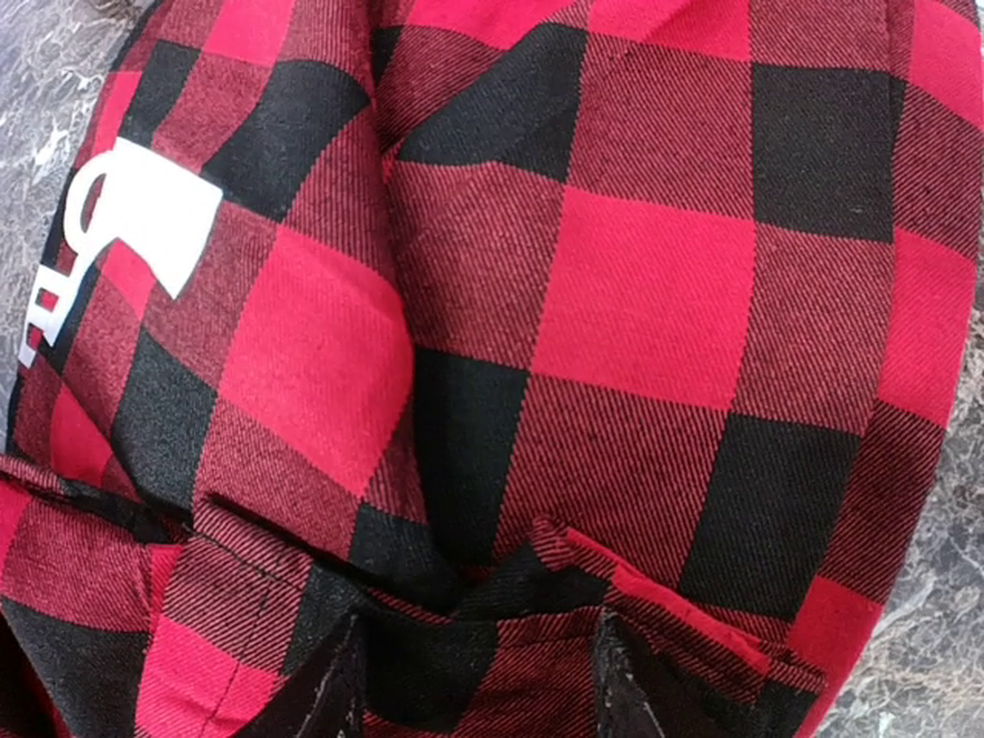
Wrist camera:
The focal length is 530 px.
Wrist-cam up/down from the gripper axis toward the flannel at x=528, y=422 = up
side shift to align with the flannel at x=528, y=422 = 0.9 centimeters right
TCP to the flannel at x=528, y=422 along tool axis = 2.0 centimeters
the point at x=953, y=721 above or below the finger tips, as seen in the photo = below
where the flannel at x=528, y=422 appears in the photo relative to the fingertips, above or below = above
